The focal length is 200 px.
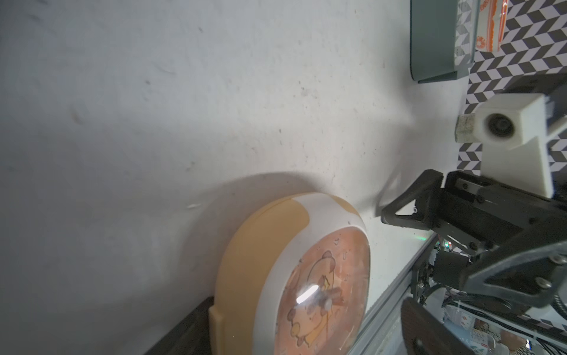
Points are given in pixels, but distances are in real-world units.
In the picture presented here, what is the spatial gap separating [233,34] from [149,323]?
0.402ft

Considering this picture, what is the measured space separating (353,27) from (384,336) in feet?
1.165

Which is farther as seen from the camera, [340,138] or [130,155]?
[340,138]

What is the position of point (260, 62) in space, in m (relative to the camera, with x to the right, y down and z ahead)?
(-0.015, -0.057, 0.102)

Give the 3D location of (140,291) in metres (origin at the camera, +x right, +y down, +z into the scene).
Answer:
(-0.059, 0.040, 0.078)

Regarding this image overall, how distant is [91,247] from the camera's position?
0.066m

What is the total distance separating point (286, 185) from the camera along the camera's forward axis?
125mm

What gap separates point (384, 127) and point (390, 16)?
98mm

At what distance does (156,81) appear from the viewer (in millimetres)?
73

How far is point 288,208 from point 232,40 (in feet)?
0.252

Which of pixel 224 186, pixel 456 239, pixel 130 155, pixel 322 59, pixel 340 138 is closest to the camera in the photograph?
pixel 130 155

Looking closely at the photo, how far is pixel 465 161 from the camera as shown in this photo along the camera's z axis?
0.554 metres

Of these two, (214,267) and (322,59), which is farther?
(322,59)

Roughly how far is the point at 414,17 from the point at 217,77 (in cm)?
24.0

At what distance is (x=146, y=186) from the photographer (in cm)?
7.5

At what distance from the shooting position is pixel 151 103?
0.239 ft

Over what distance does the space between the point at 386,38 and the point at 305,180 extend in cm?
16.5

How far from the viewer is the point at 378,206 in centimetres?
22.7

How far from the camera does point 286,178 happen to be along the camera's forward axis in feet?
0.406

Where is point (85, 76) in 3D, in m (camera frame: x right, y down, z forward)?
(-0.063, -0.030, 0.061)

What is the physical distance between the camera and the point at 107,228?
0.226ft

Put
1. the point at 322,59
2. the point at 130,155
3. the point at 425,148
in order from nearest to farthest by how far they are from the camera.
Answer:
the point at 130,155, the point at 322,59, the point at 425,148

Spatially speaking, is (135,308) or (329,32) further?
(329,32)
